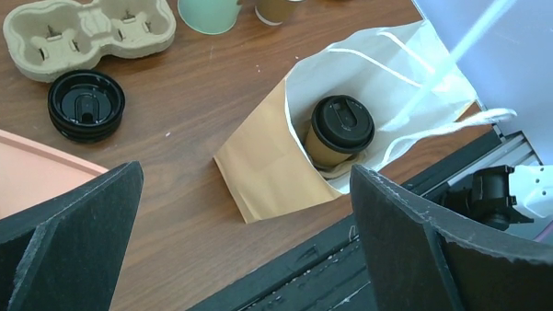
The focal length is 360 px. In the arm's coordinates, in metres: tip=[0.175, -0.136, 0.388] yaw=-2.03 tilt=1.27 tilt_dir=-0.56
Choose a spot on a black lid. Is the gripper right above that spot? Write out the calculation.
Black lid: pixel (86, 98)
Spot straight below the gripper: (168, 239)
Error right in the image ≈ -0.126 m
Error up in the image ≈ 0.167 m
Image right, in the arm's axes = (cos(yaw), sin(yaw)) = (cos(-2.03), sin(-2.03)) = (-0.443, -0.896)
Image up, in the arm's axes = (-sin(yaw), cos(yaw)) = (0.896, -0.443)
Move = error right × image right + error up × image up = -0.126 × (-0.443, -0.896) + 0.167 × (0.896, -0.443) = (0.205, 0.039) m
Target = tip + move = (0.175, -0.136) + (0.205, 0.039) = (0.380, -0.097) m
Length of the move = √(0.205² + 0.039²) = 0.209 m
Lined up (within 0.02 m)? 0.209 ≥ 0.02, so no
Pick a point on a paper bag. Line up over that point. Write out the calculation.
Paper bag: pixel (380, 66)
Spot straight below the gripper: (168, 239)
Error right in the image ≈ 0.240 m
Error up in the image ≈ 0.210 m
Image right, in the arm's axes = (cos(yaw), sin(yaw)) = (cos(-2.03), sin(-2.03)) = (-0.443, -0.896)
Image up, in the arm's axes = (-sin(yaw), cos(yaw)) = (0.896, -0.443)
Move = error right × image right + error up × image up = 0.240 × (-0.443, -0.896) + 0.210 × (0.896, -0.443) = (0.082, -0.308) m
Target = tip + move = (0.175, -0.136) + (0.082, -0.308) = (0.257, -0.444) m
Length of the move = √(0.082² + (-0.308)²) = 0.319 m
Lined up already (within 0.02 m)? 0.319 ≥ 0.02, so no
